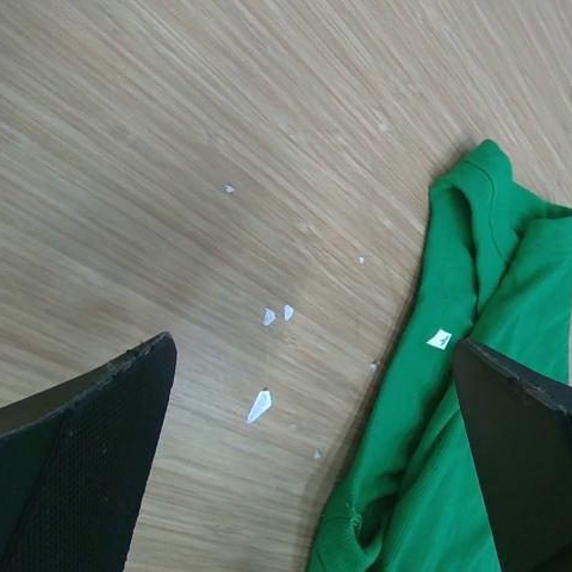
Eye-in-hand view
Which side of the fingers is the small white label located at (441, 339) on, and how far over? 7.2 cm right
Along the gripper's forward direction, how far do the fingertips have left to the small white label located at (441, 339)? around 7.3 cm
Where does the green cloth located at (404, 511) sit laterally compared with the fingertips? 4.4 cm right
